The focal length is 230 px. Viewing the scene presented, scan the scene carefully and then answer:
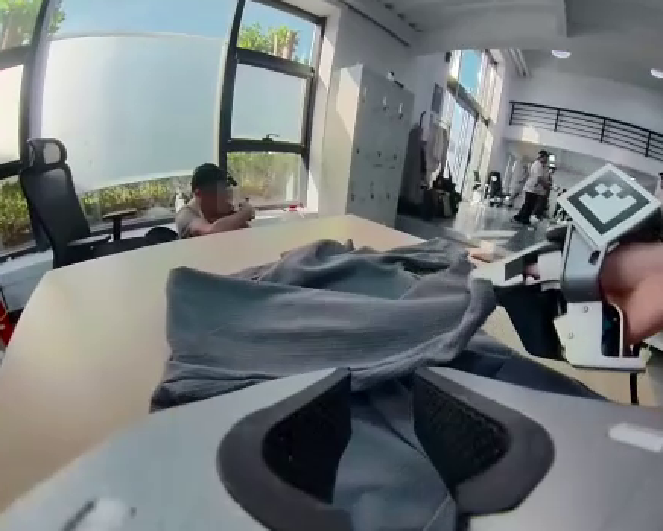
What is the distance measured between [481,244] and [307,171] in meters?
2.192

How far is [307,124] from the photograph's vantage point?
2.271m

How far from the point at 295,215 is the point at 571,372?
219.2cm

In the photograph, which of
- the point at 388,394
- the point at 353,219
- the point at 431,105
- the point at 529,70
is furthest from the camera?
the point at 529,70

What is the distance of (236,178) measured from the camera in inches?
85.37

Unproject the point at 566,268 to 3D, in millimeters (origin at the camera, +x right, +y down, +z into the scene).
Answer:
(163, 4, 110)

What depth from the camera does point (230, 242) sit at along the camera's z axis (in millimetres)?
591

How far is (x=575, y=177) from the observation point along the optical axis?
12.416 ft

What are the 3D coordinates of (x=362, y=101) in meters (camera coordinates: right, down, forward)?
(0.223, -1.447, 1.744)

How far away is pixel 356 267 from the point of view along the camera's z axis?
39.0cm

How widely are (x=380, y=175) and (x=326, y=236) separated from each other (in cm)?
187.0

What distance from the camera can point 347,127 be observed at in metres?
1.883

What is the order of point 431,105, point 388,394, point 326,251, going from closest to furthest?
point 388,394
point 326,251
point 431,105

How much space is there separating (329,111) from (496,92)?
6.291 m

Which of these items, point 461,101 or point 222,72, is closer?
point 222,72

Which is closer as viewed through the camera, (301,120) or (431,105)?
(301,120)

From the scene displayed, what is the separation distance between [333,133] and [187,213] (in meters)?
1.512

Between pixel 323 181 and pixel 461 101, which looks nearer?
pixel 323 181

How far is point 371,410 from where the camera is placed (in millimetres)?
196

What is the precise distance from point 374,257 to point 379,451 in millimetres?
303

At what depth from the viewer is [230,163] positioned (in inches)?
81.11

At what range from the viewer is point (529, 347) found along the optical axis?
160 millimetres

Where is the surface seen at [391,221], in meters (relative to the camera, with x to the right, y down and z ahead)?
(0.723, -0.543, 2.698)
